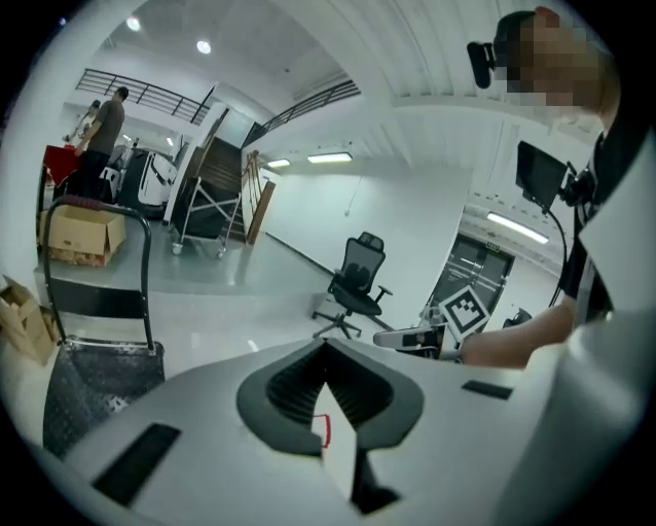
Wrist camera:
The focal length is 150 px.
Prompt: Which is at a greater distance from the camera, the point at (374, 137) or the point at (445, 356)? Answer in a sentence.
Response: The point at (374, 137) is farther.

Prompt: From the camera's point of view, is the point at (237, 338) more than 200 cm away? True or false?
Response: false

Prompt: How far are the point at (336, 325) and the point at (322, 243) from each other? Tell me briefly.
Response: Looks like 203 cm.

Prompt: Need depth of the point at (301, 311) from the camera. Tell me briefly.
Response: Looks like 172 cm.

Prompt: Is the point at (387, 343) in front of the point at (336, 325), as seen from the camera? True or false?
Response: true

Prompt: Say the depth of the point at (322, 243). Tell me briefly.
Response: Roughly 331 cm from the viewpoint.

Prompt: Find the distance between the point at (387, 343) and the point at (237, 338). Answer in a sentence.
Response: My estimate is 122 cm.

